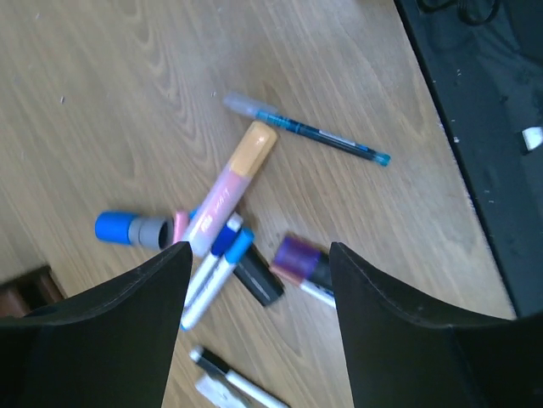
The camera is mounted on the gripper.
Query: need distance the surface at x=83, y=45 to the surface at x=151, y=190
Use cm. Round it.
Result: It's about 14 centimetres.
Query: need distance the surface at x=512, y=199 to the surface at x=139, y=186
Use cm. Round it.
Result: It's about 31 centimetres.
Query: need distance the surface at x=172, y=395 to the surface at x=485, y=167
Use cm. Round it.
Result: It's about 36 centimetres.
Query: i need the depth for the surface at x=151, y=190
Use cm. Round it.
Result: Maybe 30 centimetres.
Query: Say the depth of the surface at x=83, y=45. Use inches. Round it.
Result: About 11 inches from the camera.
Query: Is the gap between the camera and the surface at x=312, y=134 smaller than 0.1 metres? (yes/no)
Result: No.
